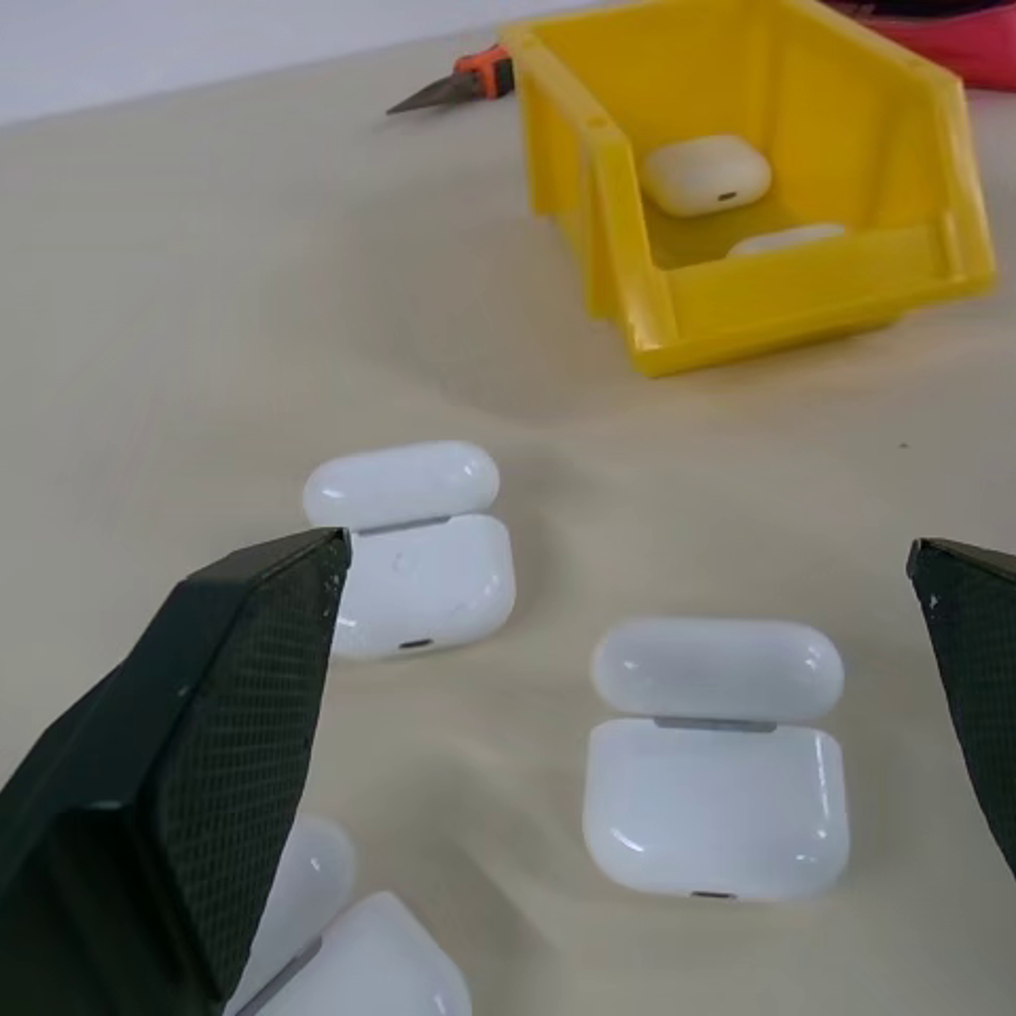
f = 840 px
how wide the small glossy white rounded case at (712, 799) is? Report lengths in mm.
Probably around 50 mm.
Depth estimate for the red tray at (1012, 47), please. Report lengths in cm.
Its depth is about 39.7 cm.
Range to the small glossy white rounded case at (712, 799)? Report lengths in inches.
That's 6.3 in.
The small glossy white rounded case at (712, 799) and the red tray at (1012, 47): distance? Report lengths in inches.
Close to 16.2 in.
